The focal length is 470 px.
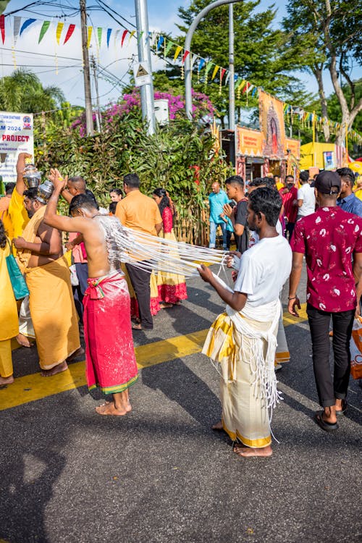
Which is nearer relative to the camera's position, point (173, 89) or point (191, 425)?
point (191, 425)

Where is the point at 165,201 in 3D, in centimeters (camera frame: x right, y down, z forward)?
(-22, -100, 671)

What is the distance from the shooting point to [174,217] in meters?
9.70

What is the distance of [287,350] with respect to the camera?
4.40m

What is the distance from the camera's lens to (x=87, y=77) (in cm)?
1720

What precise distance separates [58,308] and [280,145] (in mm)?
17092

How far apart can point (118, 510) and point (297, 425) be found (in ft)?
4.76

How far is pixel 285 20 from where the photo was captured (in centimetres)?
2573

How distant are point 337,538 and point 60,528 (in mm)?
1385

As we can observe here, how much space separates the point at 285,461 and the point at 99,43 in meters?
8.71

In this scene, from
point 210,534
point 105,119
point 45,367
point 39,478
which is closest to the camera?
point 210,534

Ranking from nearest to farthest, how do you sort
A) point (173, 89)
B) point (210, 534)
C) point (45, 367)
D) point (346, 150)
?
point (210, 534) → point (45, 367) → point (173, 89) → point (346, 150)

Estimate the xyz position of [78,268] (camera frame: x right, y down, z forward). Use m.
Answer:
(-1.21, -0.04, 5.53)

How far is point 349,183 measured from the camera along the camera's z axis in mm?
4527

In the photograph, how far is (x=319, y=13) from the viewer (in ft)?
82.1

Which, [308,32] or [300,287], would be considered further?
[308,32]

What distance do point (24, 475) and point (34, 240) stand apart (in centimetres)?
218

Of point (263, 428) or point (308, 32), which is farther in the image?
point (308, 32)

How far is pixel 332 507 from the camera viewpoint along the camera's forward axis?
249 cm

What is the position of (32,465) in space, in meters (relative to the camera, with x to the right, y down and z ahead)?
(-0.95, 1.24, 3.01)

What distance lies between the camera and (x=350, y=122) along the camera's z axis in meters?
27.1

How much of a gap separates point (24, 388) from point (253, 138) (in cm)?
1381

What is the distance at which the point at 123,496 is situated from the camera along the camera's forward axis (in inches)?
104
